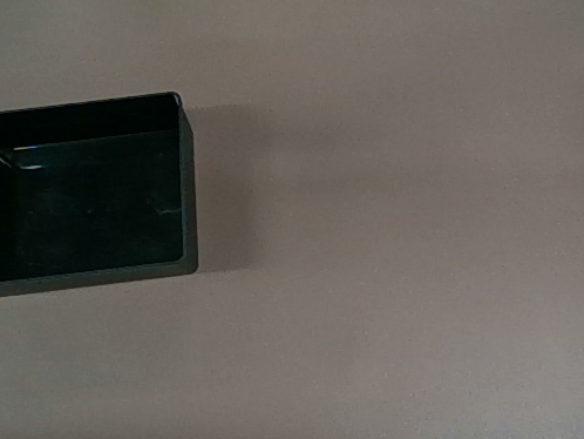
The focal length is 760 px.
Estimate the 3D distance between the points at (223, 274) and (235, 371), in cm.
13.5
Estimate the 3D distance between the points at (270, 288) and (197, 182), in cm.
19.1
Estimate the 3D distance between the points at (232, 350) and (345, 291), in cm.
17.2
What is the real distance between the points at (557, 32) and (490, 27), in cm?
10.4
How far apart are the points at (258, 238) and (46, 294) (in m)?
0.302
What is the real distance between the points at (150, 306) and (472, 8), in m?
0.661
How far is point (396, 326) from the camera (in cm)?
105.0
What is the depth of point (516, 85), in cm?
116.7
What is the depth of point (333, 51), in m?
1.186
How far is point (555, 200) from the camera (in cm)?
110.7
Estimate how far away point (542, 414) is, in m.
1.011
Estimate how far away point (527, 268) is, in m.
1.075
